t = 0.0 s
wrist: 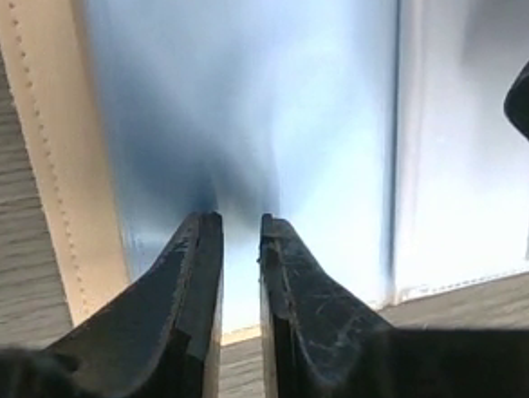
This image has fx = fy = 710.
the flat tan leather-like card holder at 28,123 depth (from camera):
13.2 centimetres
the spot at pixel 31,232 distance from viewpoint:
14.5 centimetres
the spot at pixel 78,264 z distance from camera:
15.0 centimetres
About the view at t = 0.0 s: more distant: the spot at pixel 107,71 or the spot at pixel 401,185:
The spot at pixel 401,185
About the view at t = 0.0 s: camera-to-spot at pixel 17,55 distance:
12.5 centimetres
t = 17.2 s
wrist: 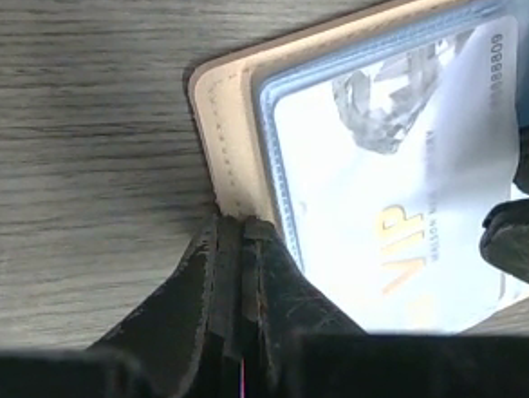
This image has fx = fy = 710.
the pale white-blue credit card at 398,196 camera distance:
15.6 centimetres
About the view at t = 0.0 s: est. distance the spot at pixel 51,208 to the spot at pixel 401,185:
7.8 centimetres
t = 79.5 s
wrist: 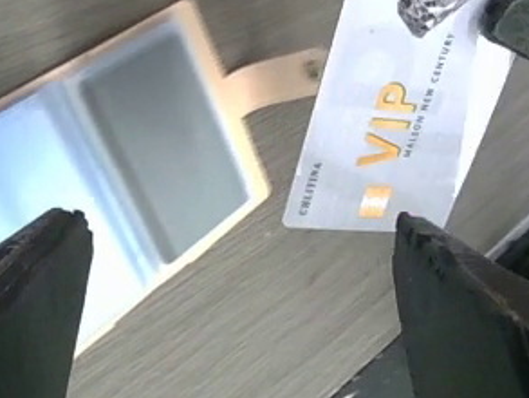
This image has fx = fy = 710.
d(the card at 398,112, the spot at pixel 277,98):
14.4 centimetres
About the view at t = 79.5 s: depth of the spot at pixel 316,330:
38.7 centimetres
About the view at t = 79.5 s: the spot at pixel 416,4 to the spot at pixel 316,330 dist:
24.2 centimetres
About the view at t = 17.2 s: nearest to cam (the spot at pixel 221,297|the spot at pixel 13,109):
The spot at pixel 221,297
